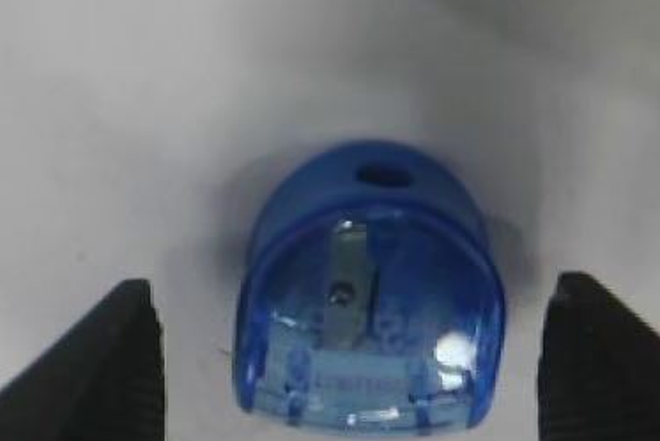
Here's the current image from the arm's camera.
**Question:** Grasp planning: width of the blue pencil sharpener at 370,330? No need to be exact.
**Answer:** 3 cm

